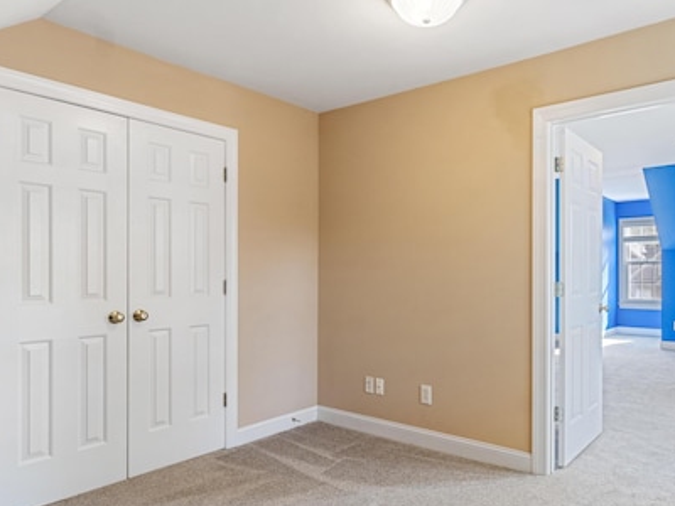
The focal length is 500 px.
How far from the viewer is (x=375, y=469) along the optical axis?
2.94 metres

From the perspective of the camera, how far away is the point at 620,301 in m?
9.03

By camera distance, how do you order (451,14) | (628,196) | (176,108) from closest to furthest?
(451,14) → (176,108) → (628,196)

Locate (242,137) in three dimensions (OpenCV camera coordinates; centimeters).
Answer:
(-61, -77, 361)

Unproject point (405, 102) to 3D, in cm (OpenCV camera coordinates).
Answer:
(49, -104, 350)

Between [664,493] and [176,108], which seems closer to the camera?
[664,493]

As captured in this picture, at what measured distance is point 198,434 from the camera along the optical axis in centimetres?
332

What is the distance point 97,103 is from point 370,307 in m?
2.05

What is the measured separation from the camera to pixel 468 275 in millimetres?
3127

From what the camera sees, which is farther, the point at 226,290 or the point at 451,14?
the point at 226,290

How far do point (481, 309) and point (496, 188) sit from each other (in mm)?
759

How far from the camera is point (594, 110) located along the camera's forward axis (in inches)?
101

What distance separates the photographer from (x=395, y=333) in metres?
3.52

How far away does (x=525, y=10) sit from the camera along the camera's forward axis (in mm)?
2349

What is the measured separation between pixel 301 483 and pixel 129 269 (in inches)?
60.8

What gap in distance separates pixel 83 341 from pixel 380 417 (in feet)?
6.24

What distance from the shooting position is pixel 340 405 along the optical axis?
3837 millimetres

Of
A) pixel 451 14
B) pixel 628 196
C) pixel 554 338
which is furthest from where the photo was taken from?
pixel 628 196

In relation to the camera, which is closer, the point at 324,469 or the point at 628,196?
the point at 324,469

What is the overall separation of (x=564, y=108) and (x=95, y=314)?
110 inches

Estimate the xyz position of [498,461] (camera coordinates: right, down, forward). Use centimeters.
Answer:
(98, 127, 289)

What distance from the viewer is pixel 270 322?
3728mm

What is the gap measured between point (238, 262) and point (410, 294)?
1.19 m
